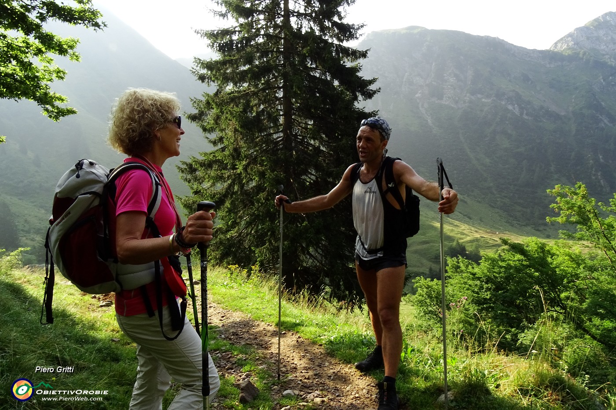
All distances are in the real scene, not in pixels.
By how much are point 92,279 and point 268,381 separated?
3.01 metres

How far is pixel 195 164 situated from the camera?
12.8 metres

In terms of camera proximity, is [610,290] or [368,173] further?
[610,290]

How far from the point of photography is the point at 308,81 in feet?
38.2

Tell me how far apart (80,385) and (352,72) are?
11294 millimetres

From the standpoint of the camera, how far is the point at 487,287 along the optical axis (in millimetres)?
21125

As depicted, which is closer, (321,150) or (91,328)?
(91,328)

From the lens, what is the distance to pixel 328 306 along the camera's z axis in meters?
8.39

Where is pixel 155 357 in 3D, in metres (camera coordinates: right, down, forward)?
(-0.93, 0.93, 2.13)

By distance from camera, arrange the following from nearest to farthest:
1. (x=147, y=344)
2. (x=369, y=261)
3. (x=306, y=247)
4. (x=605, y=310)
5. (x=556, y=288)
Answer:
1. (x=147, y=344)
2. (x=369, y=261)
3. (x=306, y=247)
4. (x=605, y=310)
5. (x=556, y=288)

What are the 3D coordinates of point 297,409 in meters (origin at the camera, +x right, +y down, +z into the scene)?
(-0.11, 2.12, 3.59)

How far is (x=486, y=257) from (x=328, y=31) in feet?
56.2

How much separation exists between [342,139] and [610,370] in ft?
27.0

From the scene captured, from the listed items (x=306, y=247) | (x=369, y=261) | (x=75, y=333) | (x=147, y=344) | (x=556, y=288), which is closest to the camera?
(x=147, y=344)

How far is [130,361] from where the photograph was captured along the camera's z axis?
430cm

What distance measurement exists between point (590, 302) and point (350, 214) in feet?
38.1

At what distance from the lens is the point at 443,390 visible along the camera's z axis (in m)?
3.58

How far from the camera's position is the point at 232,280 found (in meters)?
9.76

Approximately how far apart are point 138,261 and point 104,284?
289mm

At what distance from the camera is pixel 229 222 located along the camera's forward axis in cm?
1200

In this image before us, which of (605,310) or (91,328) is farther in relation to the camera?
(605,310)

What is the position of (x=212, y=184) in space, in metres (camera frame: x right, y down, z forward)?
(-3.52, -0.76, 12.80)

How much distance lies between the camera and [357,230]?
3699mm
